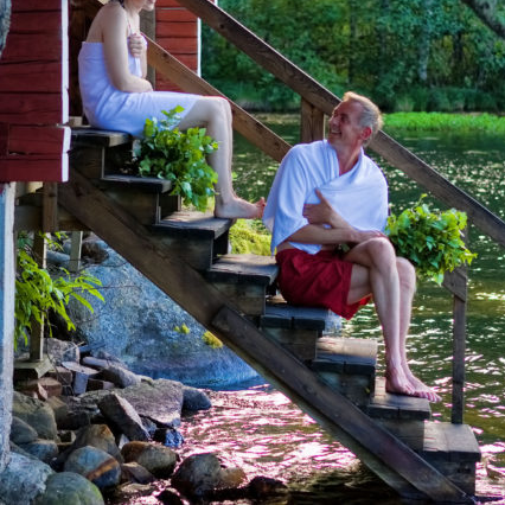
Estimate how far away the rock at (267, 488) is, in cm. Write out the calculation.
Edges: (247, 489), (286, 487)
Real span ~ 21.0 cm
Apparent span = sqrt((286 - 247)**2 + (489 - 487)**2) = 39 px
Focal length ~ 2280 px
Depth = focal length * real span / apparent span = 2280 * 21.0 / 39 = 1227.7 cm
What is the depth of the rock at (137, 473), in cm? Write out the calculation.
Edges: (121, 470), (154, 478)
Real span ~ 18.3 cm
Apparent span = sqrt((154 - 121)**2 + (478 - 470)**2) = 34 px
Depth = focal length * real span / apparent span = 2280 * 18.3 / 34 = 1227.2 cm
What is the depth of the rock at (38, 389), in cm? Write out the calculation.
Edges: (17, 390), (61, 384)
Real span ~ 27.7 cm
Apparent span = sqrt((61 - 17)**2 + (390 - 384)**2) = 44 px
Depth = focal length * real span / apparent span = 2280 * 27.7 / 44 = 1435.4 cm
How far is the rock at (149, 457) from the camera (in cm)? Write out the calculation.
Edges: (123, 446), (173, 471)
Real span ~ 31.2 cm
Apparent span = sqrt((173 - 123)**2 + (471 - 446)**2) = 56 px
Depth = focal length * real span / apparent span = 2280 * 31.2 / 56 = 1270.3 cm
